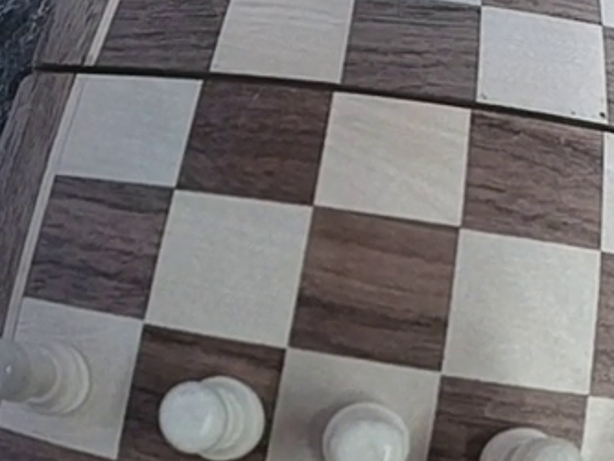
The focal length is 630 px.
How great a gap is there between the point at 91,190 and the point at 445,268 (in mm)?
80

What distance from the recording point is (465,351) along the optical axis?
0.120m

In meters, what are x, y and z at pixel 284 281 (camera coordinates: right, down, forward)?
(-0.004, 0.010, 0.128)

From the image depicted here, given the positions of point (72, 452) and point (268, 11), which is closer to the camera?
point (72, 452)

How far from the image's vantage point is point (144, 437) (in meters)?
0.120

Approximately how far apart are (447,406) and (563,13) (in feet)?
0.320

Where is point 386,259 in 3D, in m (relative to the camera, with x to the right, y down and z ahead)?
(0.016, 0.006, 0.127)

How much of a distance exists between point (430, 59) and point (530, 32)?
2.6cm

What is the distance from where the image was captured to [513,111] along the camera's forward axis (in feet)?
0.442

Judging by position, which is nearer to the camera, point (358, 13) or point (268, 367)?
point (268, 367)

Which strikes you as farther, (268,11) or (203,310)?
(268,11)

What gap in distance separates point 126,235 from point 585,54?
0.374ft

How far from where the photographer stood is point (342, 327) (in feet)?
0.405

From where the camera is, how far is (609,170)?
128 mm

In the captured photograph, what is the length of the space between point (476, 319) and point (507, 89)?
0.053 m

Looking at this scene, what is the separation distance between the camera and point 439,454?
0.114m

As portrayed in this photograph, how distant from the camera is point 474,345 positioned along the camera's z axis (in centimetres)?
12.0

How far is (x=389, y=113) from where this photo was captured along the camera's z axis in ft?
0.448

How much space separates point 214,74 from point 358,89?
0.034 metres

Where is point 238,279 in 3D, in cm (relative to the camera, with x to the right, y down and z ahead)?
(-1.4, 1.0, 12.8)

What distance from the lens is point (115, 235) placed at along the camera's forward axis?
0.441 feet
